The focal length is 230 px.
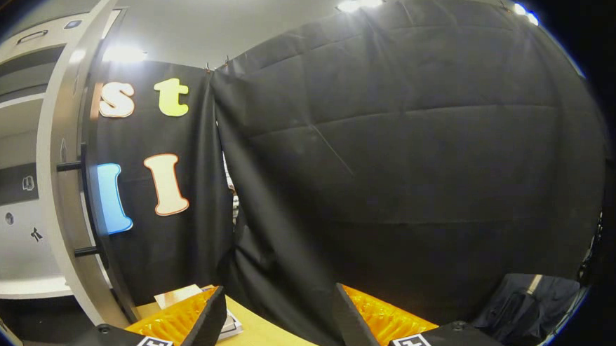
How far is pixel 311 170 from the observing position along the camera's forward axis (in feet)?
2.587

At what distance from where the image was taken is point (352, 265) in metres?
0.716

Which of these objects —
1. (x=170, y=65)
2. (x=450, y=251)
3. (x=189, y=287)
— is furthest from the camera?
(x=170, y=65)

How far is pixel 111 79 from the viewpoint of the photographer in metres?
0.686

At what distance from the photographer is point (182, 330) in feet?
0.216

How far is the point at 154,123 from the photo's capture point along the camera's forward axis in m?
0.884

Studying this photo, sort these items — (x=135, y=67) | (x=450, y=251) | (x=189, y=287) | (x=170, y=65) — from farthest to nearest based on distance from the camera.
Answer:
(x=170, y=65) > (x=135, y=67) > (x=189, y=287) > (x=450, y=251)

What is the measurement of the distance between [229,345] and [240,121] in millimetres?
1043

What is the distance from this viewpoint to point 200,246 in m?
0.931

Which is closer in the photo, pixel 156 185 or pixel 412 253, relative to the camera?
pixel 412 253

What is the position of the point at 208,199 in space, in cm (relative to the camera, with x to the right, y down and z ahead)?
(-49.4, 14.4, 102.4)

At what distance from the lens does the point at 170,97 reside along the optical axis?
983mm

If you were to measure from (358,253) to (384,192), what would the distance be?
10.05 inches

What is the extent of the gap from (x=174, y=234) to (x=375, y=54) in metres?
1.163

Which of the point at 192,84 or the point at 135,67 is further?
the point at 192,84

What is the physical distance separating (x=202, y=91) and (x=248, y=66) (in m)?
0.371

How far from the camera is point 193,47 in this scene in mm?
1228

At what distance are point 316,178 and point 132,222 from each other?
2.550 ft

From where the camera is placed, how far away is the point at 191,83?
1.113m

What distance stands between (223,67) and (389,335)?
1.447 metres

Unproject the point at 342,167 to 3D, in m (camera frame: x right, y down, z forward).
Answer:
(0.113, -0.021, 0.727)

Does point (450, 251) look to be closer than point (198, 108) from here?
Yes

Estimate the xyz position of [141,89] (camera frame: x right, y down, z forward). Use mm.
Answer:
(-823, -526, 833)
